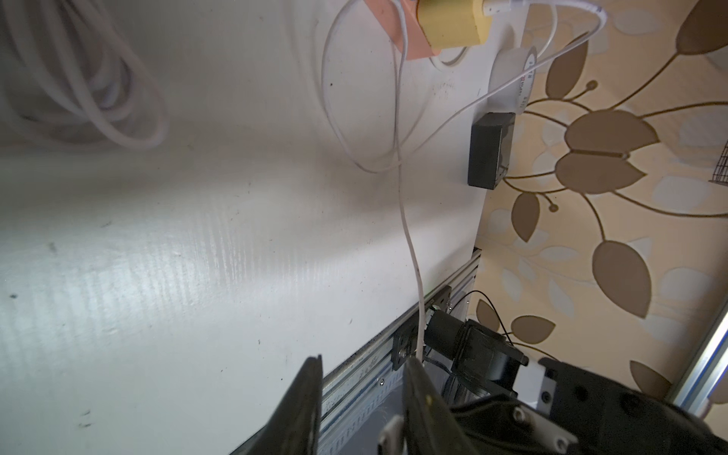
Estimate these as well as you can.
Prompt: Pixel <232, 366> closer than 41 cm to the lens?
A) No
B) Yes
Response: B

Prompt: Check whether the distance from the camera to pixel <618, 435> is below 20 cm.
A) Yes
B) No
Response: A

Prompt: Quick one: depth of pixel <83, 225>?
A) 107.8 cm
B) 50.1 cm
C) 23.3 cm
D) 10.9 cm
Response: D

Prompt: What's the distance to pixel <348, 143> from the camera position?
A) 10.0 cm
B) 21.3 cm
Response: B

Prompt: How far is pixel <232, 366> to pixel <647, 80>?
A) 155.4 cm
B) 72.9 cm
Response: B

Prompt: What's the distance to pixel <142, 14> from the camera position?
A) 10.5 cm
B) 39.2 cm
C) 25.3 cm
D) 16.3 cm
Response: A

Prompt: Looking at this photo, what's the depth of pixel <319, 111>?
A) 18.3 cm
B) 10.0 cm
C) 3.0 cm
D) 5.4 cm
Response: A

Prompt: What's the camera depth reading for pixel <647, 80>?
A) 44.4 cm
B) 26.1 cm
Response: A

